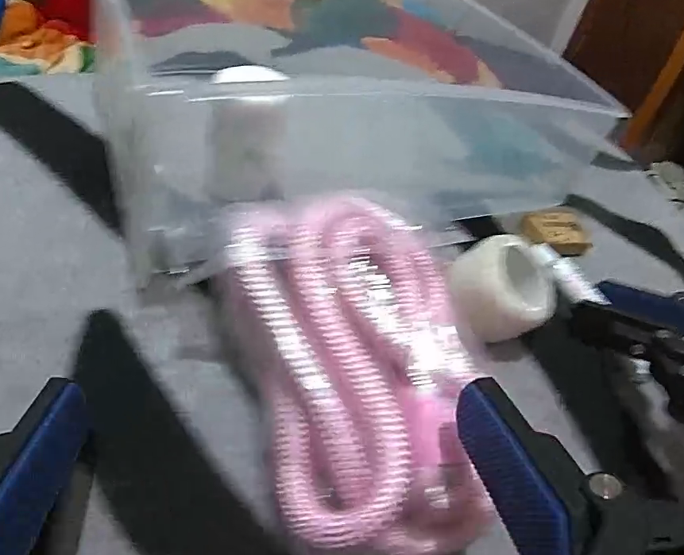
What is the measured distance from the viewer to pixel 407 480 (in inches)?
4.46

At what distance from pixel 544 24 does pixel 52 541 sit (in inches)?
105.51

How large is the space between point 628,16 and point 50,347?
247.4 centimetres

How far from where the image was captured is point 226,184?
0.147m

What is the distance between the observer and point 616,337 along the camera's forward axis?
0.185 metres

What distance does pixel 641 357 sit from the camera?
0.175 m

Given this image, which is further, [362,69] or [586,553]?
[362,69]

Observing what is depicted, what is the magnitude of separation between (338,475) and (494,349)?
0.096 meters

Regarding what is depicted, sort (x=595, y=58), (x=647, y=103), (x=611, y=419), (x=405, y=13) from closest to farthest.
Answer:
(x=611, y=419)
(x=405, y=13)
(x=647, y=103)
(x=595, y=58)

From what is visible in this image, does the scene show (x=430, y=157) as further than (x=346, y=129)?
Yes

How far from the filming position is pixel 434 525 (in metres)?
0.115

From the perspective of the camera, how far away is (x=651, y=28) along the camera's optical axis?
1.642 metres

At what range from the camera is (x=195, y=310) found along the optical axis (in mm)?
159

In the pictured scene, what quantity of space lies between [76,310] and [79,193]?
6.0 cm

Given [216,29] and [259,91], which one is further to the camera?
[216,29]

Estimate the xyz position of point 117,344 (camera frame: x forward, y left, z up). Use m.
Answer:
(0.141, 0.070, -0.022)

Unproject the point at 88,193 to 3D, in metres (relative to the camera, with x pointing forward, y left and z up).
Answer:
(0.179, 0.103, 0.034)

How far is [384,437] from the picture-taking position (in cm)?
11.7

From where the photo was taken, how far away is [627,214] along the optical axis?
0.302 meters

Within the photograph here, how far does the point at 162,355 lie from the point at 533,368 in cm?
14.0

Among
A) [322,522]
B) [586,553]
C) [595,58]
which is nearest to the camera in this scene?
[586,553]

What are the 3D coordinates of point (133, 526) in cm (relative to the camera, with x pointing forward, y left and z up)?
(10.8, 5.2, -6.7)
